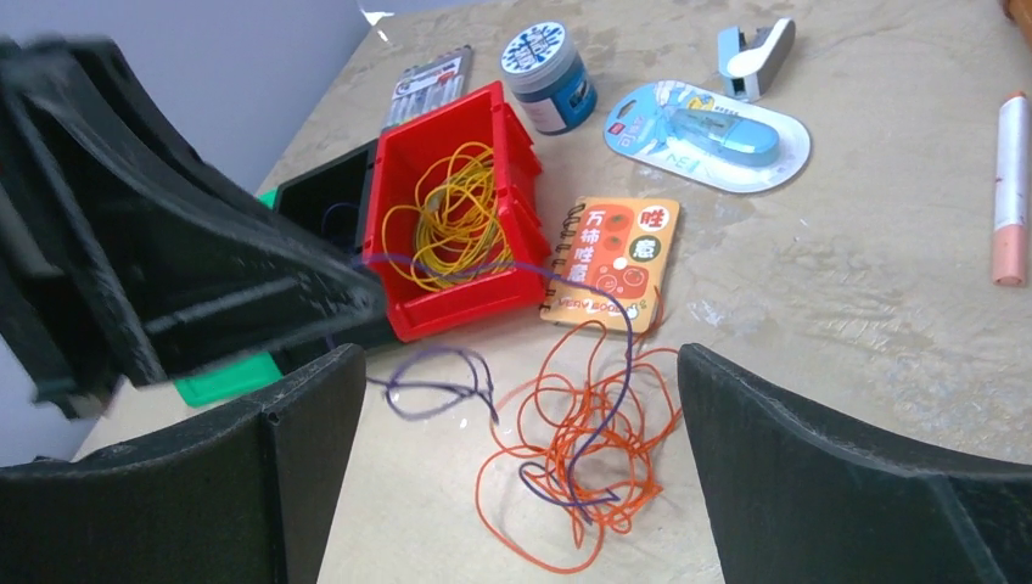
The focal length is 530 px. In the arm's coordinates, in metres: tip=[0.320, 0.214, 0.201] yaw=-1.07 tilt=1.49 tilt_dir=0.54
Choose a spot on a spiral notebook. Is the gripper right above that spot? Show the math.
Spiral notebook: at (617, 230)
Spot straight below the gripper: (681, 498)
Gap right in the picture ≈ -0.012 m
Gap up in the picture ≈ 0.183 m
Picture right, in the arm's axes = (cos(yaw), sin(yaw)) = (cos(-1.07), sin(-1.07)) = (0.480, -0.877)
Picture up, in the arm's axes = (-sin(yaw), cos(yaw)) = (0.877, 0.480)
Move = gap right × picture right + gap up × picture up = -0.012 × (0.480, -0.877) + 0.183 × (0.877, 0.480) = (0.155, 0.098) m
Target = tip + move = (0.320, 0.214) + (0.155, 0.098) = (0.475, 0.312) m
Distance to move = √(0.155² + 0.098²) = 0.183 m
Lined up (within 0.02 m)? 0.183 ≥ 0.02, so no
